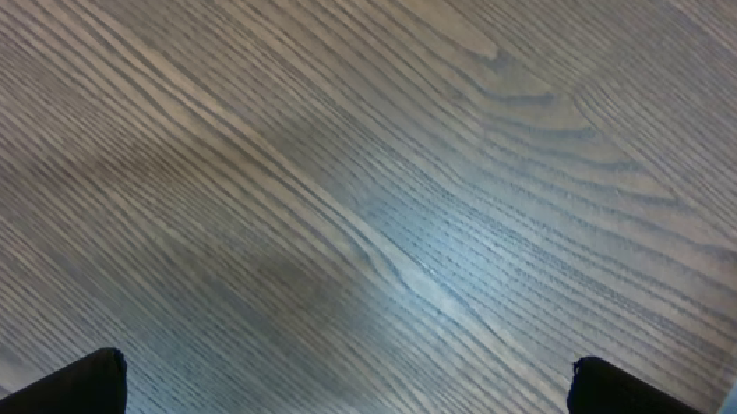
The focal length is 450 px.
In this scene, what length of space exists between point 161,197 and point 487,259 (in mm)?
174

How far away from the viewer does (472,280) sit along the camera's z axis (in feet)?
0.800

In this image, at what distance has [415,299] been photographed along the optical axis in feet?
0.785

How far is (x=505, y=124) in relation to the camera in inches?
9.91

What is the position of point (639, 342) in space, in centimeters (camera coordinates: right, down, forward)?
(15.0, 7.5, 25.3)

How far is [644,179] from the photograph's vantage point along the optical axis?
260 mm

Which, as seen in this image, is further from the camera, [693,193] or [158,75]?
[693,193]

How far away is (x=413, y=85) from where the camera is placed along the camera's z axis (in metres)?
0.247

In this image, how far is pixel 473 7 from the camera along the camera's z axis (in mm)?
254

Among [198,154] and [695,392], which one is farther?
[695,392]

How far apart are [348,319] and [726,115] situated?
247 mm

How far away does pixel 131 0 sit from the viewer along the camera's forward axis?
9.10 inches

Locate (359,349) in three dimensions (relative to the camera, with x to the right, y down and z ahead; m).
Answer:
(-0.005, 0.074, 0.234)

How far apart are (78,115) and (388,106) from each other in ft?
0.523

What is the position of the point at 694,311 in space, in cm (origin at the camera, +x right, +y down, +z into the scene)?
(18.3, 5.9, 25.8)

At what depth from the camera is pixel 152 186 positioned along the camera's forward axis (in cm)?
22.6

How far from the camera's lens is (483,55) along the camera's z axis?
9.95 inches

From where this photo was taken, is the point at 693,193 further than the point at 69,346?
Yes

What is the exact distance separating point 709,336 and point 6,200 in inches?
15.05

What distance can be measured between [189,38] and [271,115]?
0.193ft

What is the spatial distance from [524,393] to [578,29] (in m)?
0.204
